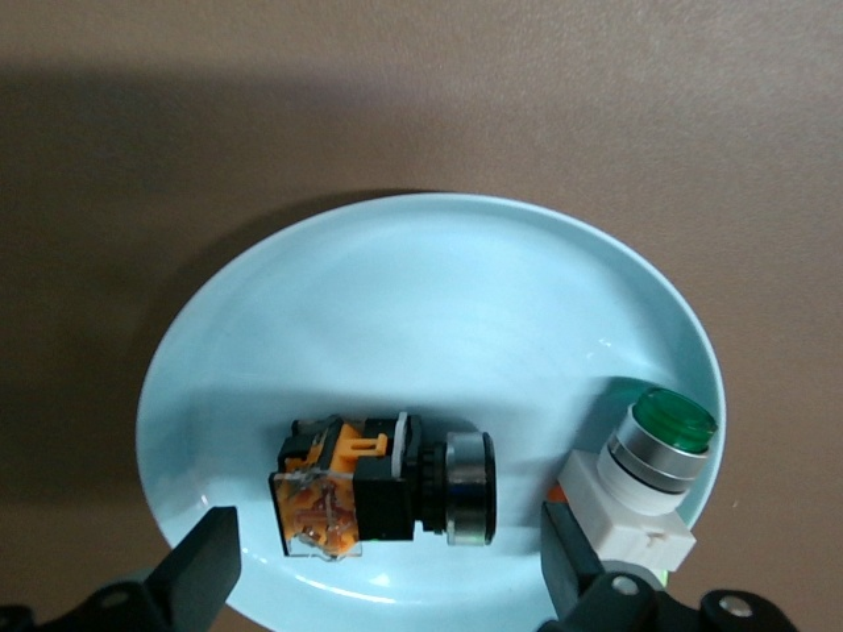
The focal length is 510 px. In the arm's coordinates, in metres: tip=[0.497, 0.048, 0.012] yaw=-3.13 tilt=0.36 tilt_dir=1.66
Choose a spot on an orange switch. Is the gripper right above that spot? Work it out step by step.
Orange switch: at (382, 487)
Spot straight below the gripper: (394, 514)
Gap right in the picture ≈ -0.003 m
Gap up in the picture ≈ 0.020 m
Picture right, in the arm's axes = (cos(yaw), sin(yaw)) = (cos(-3.13), sin(-3.13)) = (-1.000, -0.012)
Picture up, in the arm's axes = (-sin(yaw), cos(yaw)) = (0.012, -1.000)
Move = gap right × picture right + gap up × picture up = -0.003 × (-1.000, -0.012) + 0.020 × (0.012, -1.000) = (0.003, -0.020) m
Target = tip + move = (0.497, 0.048) + (0.003, -0.020) = (0.500, 0.028) m
Length of the move = √(0.003² + (-0.020)²) = 0.02022 m
Lined up (within 0.02 m)? 0.02022 ≥ 0.02, so no
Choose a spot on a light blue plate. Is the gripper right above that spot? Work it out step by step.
Light blue plate: at (435, 304)
Spot straight below the gripper: (394, 514)
Gap right in the picture ≈ 0.015 m
Gap up in the picture ≈ 0.064 m
Picture right, in the arm's axes = (cos(yaw), sin(yaw)) = (cos(-3.13), sin(-3.13)) = (-1.000, -0.012)
Picture up, in the arm's axes = (-sin(yaw), cos(yaw)) = (0.012, -1.000)
Move = gap right × picture right + gap up × picture up = 0.015 × (-1.000, -0.012) + 0.064 × (0.012, -1.000) = (-0.014, -0.064) m
Target = tip + move = (0.497, 0.048) + (-0.014, -0.064) = (0.483, -0.016) m
Length of the move = √((-0.014)² + (-0.064)²) = 0.066 m
Lined up (within 0.02 m)? 0.066 ≥ 0.02, so no
